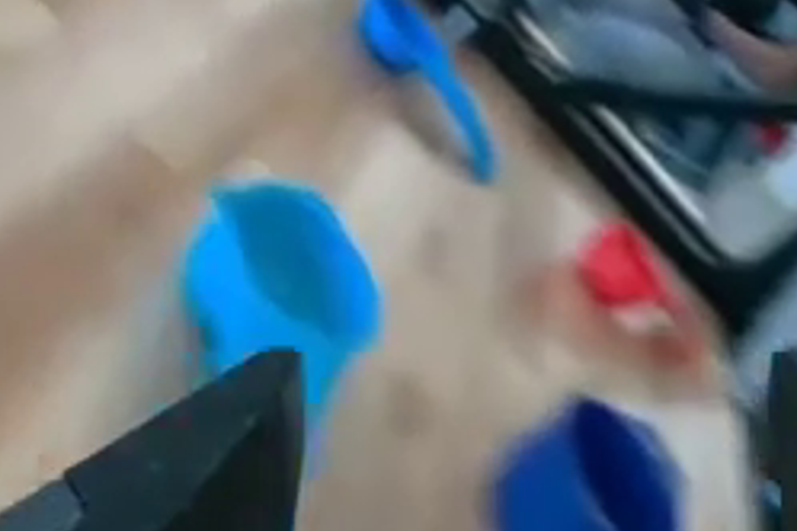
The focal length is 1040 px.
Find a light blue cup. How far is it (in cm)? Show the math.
Location: (244, 273)
Opposite edges: (189, 251), (362, 348)
Apparent size = sqrt((362 - 189)^2 + (348 - 251)^2) = 198 px
True size: about 6.5 cm
Distance from the camera = focal length * true size / apparent size = 1040 * 6.5 / 198 = 34.1 cm
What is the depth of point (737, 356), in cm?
78.2
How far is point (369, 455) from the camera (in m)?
0.37
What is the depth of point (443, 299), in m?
0.48
